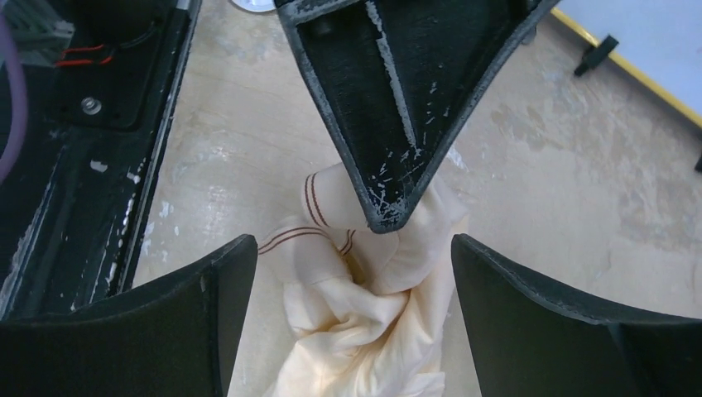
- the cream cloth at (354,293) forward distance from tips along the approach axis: 0.6 in
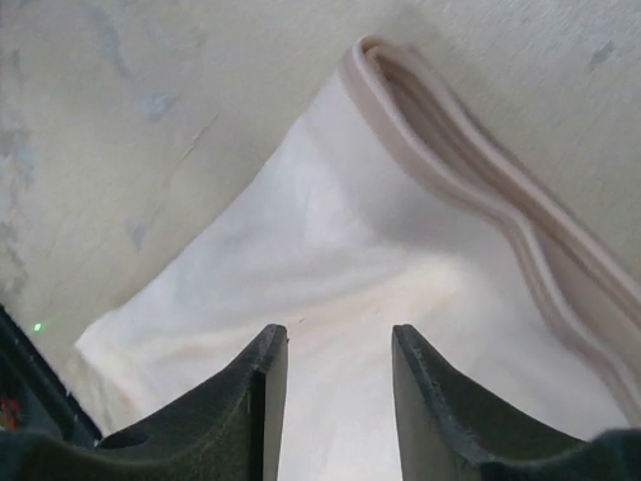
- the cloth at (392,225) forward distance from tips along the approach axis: 1.8 in
